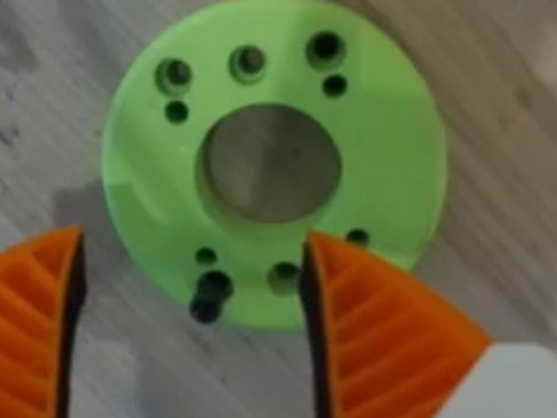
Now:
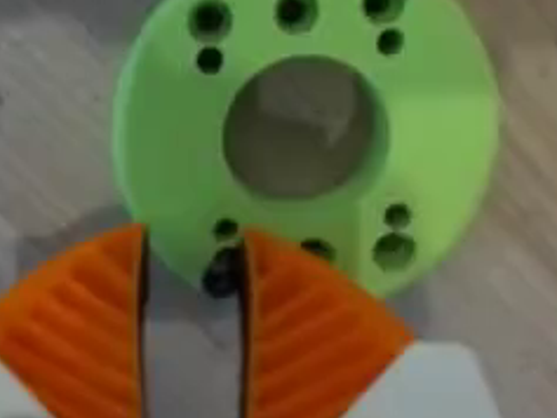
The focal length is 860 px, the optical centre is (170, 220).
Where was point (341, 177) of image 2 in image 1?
[306, 210]
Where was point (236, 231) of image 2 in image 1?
[216, 257]
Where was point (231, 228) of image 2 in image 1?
[211, 255]
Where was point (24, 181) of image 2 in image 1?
[38, 202]
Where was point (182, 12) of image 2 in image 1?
[155, 70]
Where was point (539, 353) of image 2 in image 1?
hidden
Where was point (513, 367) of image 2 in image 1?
hidden
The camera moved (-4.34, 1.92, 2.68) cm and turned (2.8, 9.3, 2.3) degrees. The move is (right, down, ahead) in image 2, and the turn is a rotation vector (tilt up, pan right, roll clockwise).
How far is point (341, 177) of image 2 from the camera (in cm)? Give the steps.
Same point in image 1: (306, 210)
Lens distortion: small
Without the rotation = (306, 210) rotated by (-2.8, -9.3, -2.3) degrees = (166, 249)
Parallax in x = 166 − 341 = -175 px
Pixels from centre = 166 − 170 = -4 px
Depth = (focal length × move right − pixels from centre × move ahead) / parallax = (860 × (-4.34) − (-4) × 2.68) / (-175) = (-3732.4 − (-10.72)) / (-175) = -3721.68 / (-175) = 21.3 cm
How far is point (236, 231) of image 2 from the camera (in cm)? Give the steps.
Same point in image 1: (216, 257)
Lens distortion: small
Without the rotation = (216, 257) rotated by (-2.8, -9.3, -2.3) degrees = (78, 300)
Parallax in x = 78 − 236 = -158 px
Pixels from centre = 78 − 170 = -92 px
Depth = (focal length × move right − pixels from centre × move ahead) / parallax = (860 × (-4.34) − (-92) × 2.68) / (-158) = (-3732.4 − (-246.56)) / (-158) = -3485.84 / (-158) = 22.1 cm
